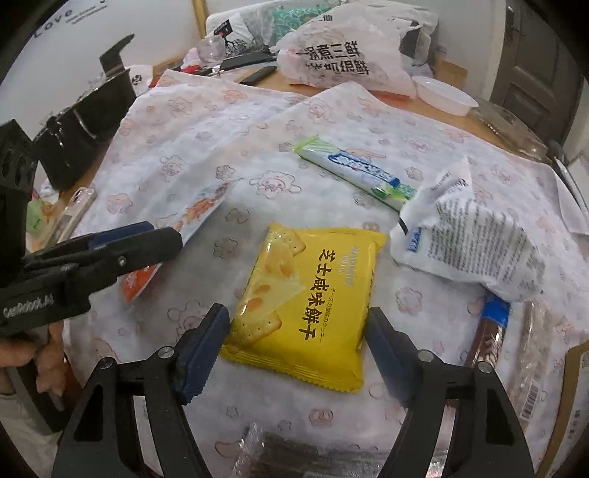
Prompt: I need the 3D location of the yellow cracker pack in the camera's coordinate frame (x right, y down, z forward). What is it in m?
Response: (0.004, 0.032, 0.114)

